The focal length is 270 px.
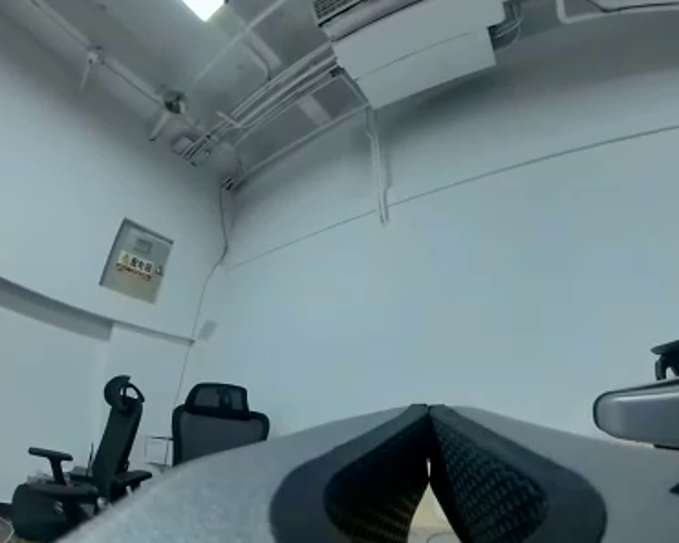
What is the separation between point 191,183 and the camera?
2600 millimetres

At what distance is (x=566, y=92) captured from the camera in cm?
106.5

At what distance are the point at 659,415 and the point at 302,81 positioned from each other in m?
2.38

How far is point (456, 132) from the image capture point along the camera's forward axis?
1474 millimetres

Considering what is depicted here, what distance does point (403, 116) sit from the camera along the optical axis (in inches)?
72.44

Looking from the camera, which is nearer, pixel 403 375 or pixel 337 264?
pixel 403 375

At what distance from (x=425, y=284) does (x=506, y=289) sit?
15.13 inches

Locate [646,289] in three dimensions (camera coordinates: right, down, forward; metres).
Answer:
(1.106, 0.075, 0.612)

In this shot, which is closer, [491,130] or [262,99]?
[491,130]

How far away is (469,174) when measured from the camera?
4.306 feet

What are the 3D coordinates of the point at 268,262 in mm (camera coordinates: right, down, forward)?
(-548, -69, 2186)

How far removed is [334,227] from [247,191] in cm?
147.8

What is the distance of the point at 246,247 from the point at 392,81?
177.6cm

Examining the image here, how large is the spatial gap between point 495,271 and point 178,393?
2501 millimetres

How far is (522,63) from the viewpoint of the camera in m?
1.34

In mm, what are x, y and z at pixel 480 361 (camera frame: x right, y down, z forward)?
(548, 371, 978)

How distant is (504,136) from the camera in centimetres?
125.2

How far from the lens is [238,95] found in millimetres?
2222

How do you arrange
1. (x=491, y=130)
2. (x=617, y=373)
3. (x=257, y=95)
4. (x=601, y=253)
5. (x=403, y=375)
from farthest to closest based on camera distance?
(x=257, y=95), (x=491, y=130), (x=403, y=375), (x=601, y=253), (x=617, y=373)

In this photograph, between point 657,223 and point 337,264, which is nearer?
point 657,223

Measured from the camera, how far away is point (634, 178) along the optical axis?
0.73 metres

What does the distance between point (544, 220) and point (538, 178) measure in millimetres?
244

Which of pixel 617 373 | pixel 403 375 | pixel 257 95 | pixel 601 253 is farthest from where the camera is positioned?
pixel 257 95
